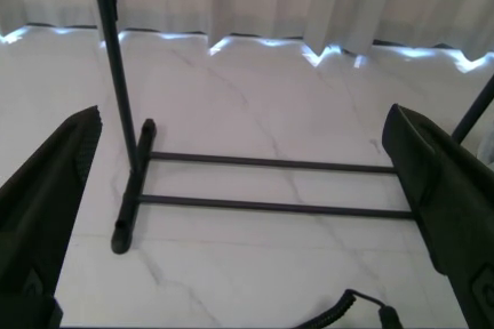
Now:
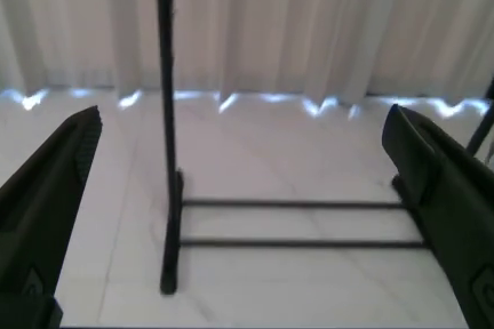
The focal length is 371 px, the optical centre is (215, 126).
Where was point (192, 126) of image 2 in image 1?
[176, 72]
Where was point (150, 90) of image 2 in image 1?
[136, 31]
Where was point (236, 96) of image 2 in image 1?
[228, 40]
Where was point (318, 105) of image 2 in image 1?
[318, 54]
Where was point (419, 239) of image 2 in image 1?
[405, 209]
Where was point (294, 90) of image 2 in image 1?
[293, 36]
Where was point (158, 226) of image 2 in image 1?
[121, 179]
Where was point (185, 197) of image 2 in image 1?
[154, 149]
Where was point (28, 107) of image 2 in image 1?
[6, 46]
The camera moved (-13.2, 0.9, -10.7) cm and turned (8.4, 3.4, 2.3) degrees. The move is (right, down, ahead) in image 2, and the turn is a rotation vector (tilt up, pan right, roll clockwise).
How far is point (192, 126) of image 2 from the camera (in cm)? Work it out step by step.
Same point in image 1: (176, 72)
Lens distortion: small
Without the rotation = (176, 72) rotated by (-8.4, -3.4, -2.3) degrees = (153, 129)
Parallax in x = 153 − 192 = -39 px
Pixels from centre = 153 − 215 = -62 px
Depth = (focal length × move right − pixels from centre × move ahead) ÷ parallax = (371 × (-13.2) − (-62) × (-10.7)) ÷ (-39) = (-4897.2 − 663.4) ÷ (-39) = -5560.6 ÷ (-39) = 142.6 cm
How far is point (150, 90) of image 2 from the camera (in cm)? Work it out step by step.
Same point in image 1: (136, 31)
Lens distortion: small
Without the rotation = (136, 31) rotated by (-8.4, -3.4, -2.3) degrees = (112, 90)
Parallax in x = 112 − 150 = -38 px
Pixels from centre = 112 − 215 = -103 px
Depth = (focal length × move right − pixels from centre × move ahead) ÷ parallax = (371 × (-13.2) − (-103) × (-10.7)) ÷ (-38) = (-4897.2 − 1102.1) ÷ (-38) = -5999.3 ÷ (-38) = 157.9 cm
